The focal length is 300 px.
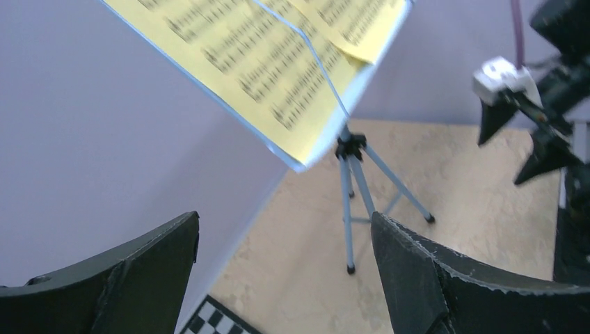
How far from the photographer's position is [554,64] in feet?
1.244

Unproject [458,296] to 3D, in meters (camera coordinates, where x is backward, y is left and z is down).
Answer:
(-0.068, -0.036, 0.029)

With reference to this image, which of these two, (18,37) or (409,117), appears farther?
(409,117)

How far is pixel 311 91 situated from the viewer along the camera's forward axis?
329 mm

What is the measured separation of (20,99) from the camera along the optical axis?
49.2 cm

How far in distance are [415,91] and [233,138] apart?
55.1cm

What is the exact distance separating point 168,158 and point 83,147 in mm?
172

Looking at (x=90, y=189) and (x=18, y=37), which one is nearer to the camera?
(x=18, y=37)

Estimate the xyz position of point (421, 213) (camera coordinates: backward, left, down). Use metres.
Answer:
(-0.738, -0.301, 0.108)

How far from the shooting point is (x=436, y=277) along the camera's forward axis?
0.079 m

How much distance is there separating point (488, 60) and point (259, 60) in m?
0.668

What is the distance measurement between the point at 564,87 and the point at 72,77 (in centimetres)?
76.5

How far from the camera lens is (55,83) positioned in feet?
1.712

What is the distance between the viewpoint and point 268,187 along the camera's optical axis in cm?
97.8

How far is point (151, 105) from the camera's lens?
0.655m

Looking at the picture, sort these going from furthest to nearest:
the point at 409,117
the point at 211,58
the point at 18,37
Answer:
the point at 409,117 → the point at 18,37 → the point at 211,58

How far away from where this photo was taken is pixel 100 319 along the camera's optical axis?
2.89 inches
